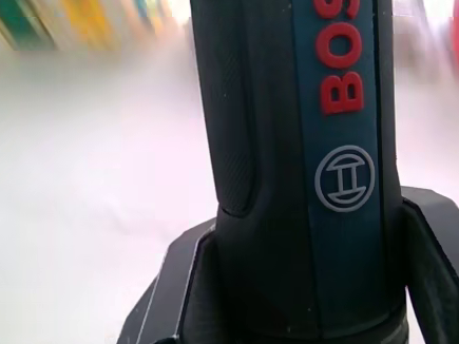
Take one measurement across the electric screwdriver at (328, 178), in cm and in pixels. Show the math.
Real size ≈ 3.3 cm
Edges: (215, 184), (397, 175)
Size in the image = sqrt((397 - 215)^2 + (184 - 175)^2) = 182 px
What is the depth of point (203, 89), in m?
0.07
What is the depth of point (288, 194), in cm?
6.8
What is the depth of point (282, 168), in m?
0.07
